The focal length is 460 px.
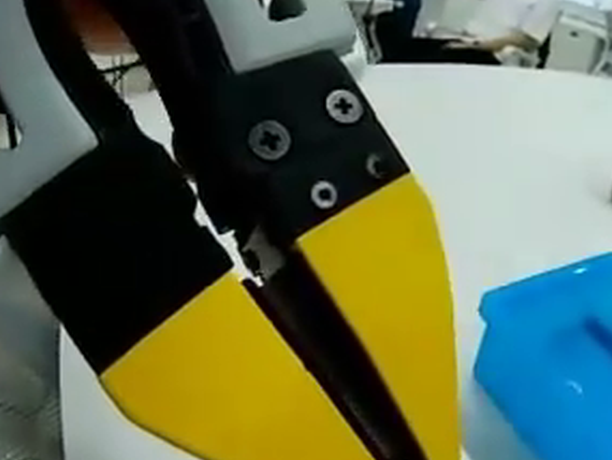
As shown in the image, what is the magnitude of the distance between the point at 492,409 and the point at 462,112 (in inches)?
18.39

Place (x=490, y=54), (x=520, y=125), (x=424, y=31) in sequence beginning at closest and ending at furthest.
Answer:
(x=520, y=125), (x=490, y=54), (x=424, y=31)

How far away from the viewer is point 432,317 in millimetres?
61

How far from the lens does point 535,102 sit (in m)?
0.652

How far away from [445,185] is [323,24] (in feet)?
1.175

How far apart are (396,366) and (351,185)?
2.5 centimetres

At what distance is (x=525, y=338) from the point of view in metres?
0.177

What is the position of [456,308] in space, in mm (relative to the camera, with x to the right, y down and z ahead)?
(94, 49, 270)

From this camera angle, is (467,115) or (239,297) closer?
(239,297)

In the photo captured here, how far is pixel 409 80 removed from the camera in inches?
27.47

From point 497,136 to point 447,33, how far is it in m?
1.869

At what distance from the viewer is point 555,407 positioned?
0.525 ft

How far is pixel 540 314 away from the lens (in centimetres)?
22.1

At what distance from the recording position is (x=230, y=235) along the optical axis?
0.330 metres

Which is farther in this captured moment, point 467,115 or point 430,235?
point 467,115

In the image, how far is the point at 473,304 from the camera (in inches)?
10.71

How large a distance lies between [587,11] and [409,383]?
4.868 m

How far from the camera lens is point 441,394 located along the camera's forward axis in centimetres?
6.1

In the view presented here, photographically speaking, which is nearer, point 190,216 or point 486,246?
point 190,216

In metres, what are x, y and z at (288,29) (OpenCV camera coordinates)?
(-0.004, -0.030, 0.064)

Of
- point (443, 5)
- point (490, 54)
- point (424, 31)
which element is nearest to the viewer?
point (490, 54)

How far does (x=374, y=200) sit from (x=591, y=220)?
38.7 centimetres

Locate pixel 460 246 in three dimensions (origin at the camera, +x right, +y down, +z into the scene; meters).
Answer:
(0.114, 0.011, 0.324)
